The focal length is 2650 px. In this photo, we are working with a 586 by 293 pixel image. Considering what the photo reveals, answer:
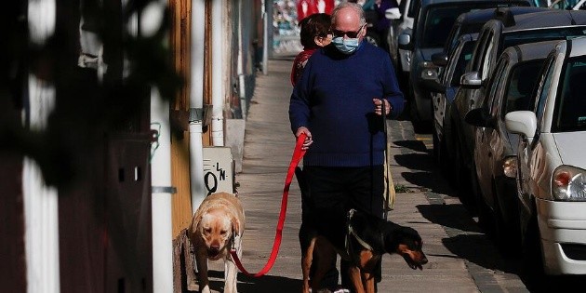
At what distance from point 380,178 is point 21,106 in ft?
36.7

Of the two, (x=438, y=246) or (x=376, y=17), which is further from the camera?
(x=376, y=17)

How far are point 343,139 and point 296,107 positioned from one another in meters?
0.42

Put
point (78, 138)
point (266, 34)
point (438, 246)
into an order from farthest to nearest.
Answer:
1. point (266, 34)
2. point (438, 246)
3. point (78, 138)

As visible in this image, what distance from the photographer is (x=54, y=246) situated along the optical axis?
26.9 ft

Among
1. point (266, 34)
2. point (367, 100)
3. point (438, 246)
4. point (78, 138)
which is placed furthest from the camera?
point (266, 34)

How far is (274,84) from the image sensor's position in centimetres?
5206

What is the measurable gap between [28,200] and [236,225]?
8.28 metres

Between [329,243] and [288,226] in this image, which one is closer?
[329,243]

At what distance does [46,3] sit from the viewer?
3.50m

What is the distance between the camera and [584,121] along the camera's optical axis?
17.4 m

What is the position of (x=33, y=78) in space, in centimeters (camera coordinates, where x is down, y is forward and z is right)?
(-8, 326, -32)

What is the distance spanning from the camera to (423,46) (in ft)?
131

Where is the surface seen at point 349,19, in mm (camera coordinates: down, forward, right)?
(-677, 14195, 301)

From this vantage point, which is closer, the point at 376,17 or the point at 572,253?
the point at 572,253

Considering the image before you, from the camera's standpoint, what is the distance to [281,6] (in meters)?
77.2

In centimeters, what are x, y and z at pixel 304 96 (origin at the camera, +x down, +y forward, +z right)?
(-28, 1472, 6)

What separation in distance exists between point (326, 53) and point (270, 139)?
2188 cm

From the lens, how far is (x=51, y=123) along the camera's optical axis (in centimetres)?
313

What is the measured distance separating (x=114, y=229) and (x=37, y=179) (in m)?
0.93

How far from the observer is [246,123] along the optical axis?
39156 mm

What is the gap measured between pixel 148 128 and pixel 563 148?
12477mm

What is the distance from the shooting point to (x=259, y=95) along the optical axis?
1875 inches
